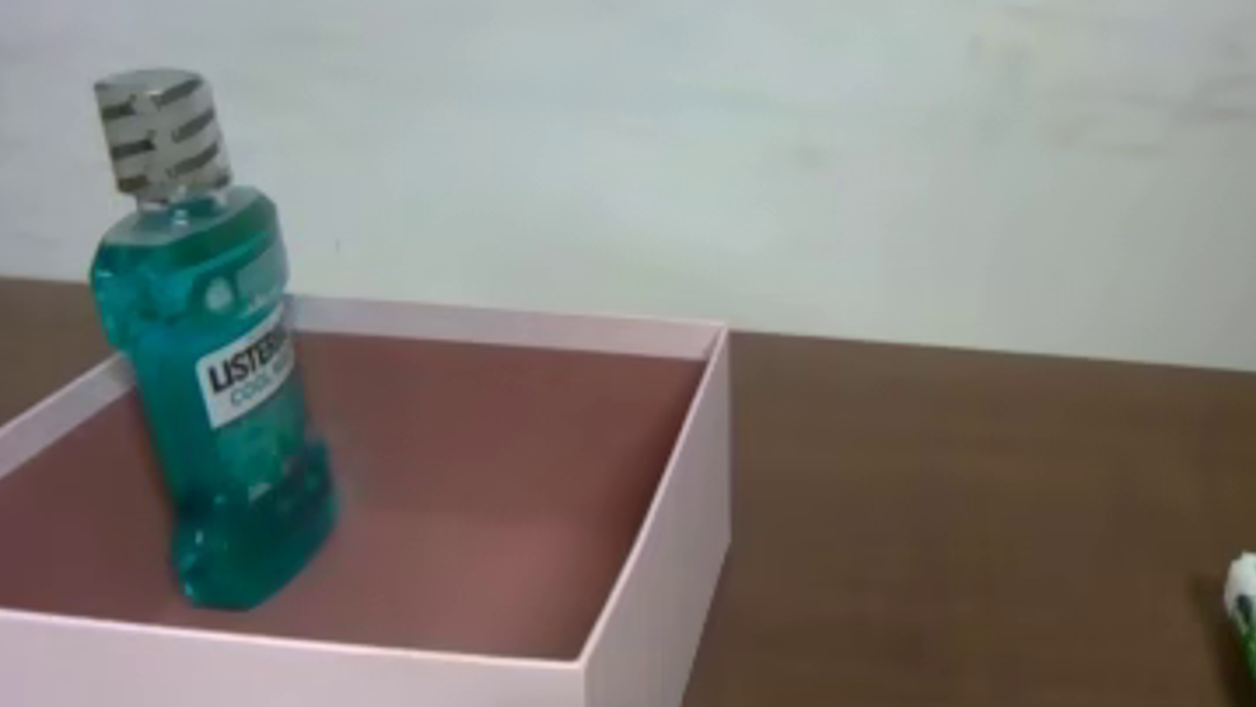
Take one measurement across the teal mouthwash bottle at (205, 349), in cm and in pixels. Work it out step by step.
Real size ≈ 17.4 cm
Opposite edges: (146, 72), (258, 599)
Size in pixels = √((258 − 146)² + (599 − 72)²) = 539 px
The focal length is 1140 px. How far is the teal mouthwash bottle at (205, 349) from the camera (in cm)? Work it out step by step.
Depth = focal length × real size / size in pixels = 1140 × 17.4 / 539 = 36.8 cm
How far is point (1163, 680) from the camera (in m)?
0.384
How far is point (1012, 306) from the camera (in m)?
0.615
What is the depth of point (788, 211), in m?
0.604
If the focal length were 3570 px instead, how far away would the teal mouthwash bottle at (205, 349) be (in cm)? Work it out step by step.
Depth = focal length × real size / size in pixels = 3570 × 17.4 / 539 = 115.2 cm
